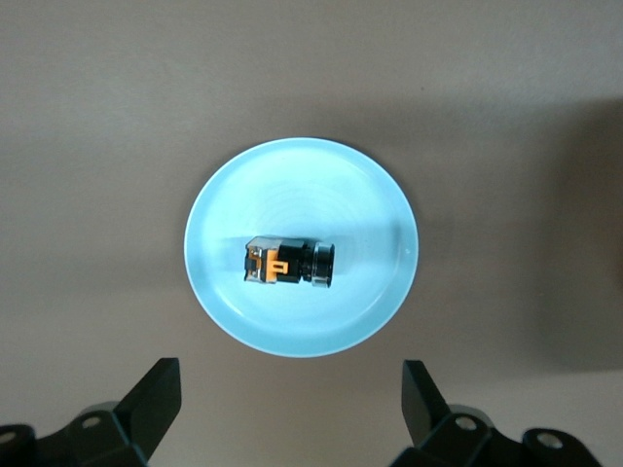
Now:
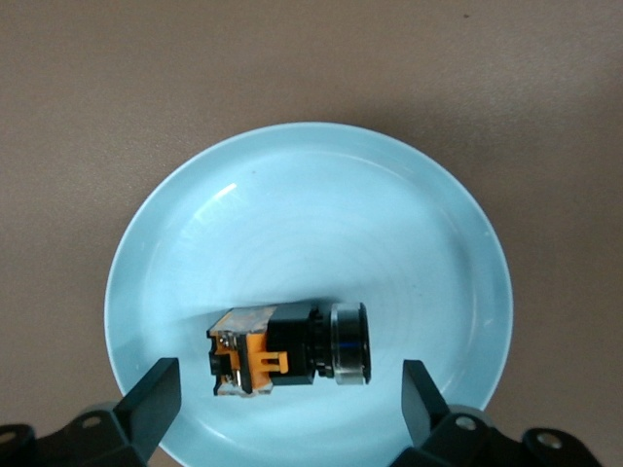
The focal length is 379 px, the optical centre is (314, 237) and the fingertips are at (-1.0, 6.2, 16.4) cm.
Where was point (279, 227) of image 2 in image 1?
[292, 193]
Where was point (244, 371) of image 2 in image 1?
[263, 269]
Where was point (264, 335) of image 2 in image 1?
[277, 251]
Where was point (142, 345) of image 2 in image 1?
[201, 250]
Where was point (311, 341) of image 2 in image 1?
[302, 260]
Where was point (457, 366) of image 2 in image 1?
[381, 292]
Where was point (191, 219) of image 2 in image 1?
[241, 180]
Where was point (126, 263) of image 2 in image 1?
[202, 201]
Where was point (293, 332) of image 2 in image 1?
[293, 253]
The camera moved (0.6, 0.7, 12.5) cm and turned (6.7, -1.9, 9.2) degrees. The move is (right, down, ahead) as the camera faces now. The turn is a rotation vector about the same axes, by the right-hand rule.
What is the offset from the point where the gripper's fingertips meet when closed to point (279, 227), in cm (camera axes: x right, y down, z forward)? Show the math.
Match in image 1: (292, 193)
Lens distortion: small
Without the rotation = (292, 193) rotated by (-6.7, 1.9, -9.2) degrees = (301, 240)
Shift in x = 301 − 279 = 22 px
Pixels from centre = 301 − 314 = -13 px
Depth = (focal length × move right − pixels from centre × move ahead) ÷ shift = (379 × 0.6 − (-13) × 12.5) ÷ 22 = (227.4 − (-162.5)) ÷ 22 = 389.9 ÷ 22 = 17.7 cm
Right of the camera = (x − centre x) × depth ÷ focal length = (279 − 314) × 17.7 ÷ 379 = -1.6 cm
Down from the camera = (y − centre y) × depth ÷ focal length = (227 − 237) × 17.7 ÷ 379 = -0.5 cm
Offset = (right, down, depth) − fingertips = (-1.6, -0.5, 17.7) − (-1.0, 6.2, 16.4) = (-0.6, -6.7, 1.3) cm
Would the fingertips close on that exact spot? no
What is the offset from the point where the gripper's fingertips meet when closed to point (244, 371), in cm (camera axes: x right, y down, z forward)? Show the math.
Match in image 1: (263, 269)
Lens distortion: small
Without the rotation = (263, 269) rotated by (-6.7, 1.9, -9.2) degrees = (284, 321)
Shift in y = 321 − 371 = -50 px
Pixels from centre = 321 − 237 = 84 px
Depth = (focal length × move down − pixels from centre × move ahead) ÷ shift = (379 × 0.7 − 84 × 12.5) ÷ (-50) = (265.3 − 1050) ÷ (-50) = -784.7 ÷ (-50) = 15.7 cm
Right of the camera = (x − centre x) × depth ÷ focal length = (244 − 314) × 15.7 ÷ 379 = -2.9 cm
Down from the camera = (y − centre y) × depth ÷ focal length = (371 − 237) × 15.7 ÷ 379 = 5.6 cm
Offset = (right, down, depth) − fingertips = (-2.9, 5.6, 15.7) − (-1.0, 6.2, 16.4) = (-1.9, -0.6, -0.7) cm
Would the fingertips close on that exact spot? yes
